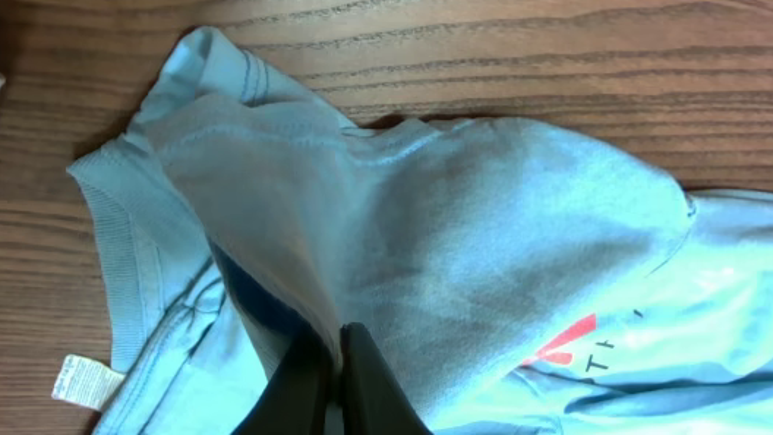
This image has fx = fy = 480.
With the small white label as the reference, the light blue T-shirt located at (x=574, y=298) lies to the right in the picture.
Toward the small white label, the light blue T-shirt located at (x=574, y=298) must move in the image in this vertical direction: down.
